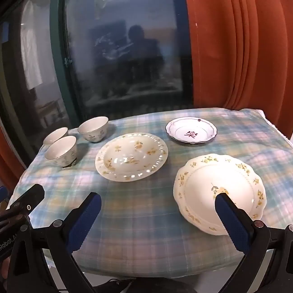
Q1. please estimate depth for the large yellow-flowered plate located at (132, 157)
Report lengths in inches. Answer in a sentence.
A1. Measured from the camera, the large yellow-flowered plate located at (132, 157) is 16.1 inches away.

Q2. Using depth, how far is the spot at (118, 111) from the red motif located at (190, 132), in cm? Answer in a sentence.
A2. Going straight from the spot at (118, 111) to the red motif located at (190, 132) covers 50.8 centimeters.

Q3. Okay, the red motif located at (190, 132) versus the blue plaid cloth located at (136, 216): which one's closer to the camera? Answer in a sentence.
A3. Of the red motif located at (190, 132) and the blue plaid cloth located at (136, 216), the shallower in depth is the blue plaid cloth.

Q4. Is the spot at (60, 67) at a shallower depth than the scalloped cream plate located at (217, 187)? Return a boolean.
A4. false

